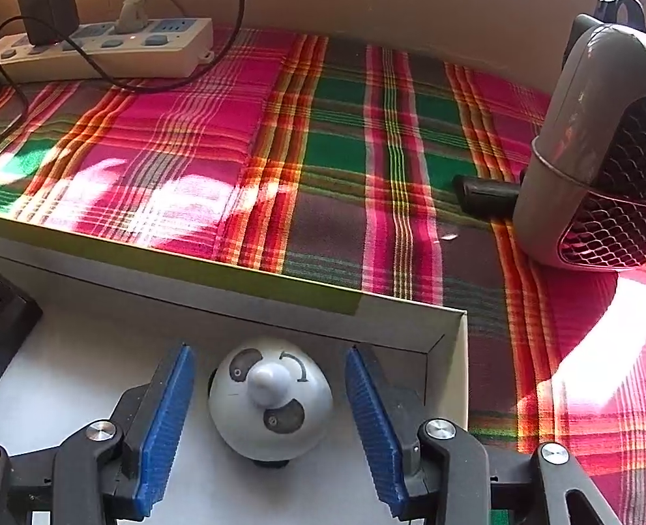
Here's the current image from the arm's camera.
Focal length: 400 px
Please report the distance between the lens and the point at (90, 139). (Unit: centimeters)
21.6 cm
From this vantage point, how far off is the point at (569, 190)? (Unit: centimeters)
15.6 cm
am i right that the point at (318, 498) is further from camera than the point at (266, 42)
Answer yes or no.
no
please estimate depth for the point at (8, 103)
(Unit: centimeters)
24.5 cm
Say the depth of the point at (575, 143). (Unit: centimeters)
14.4 cm
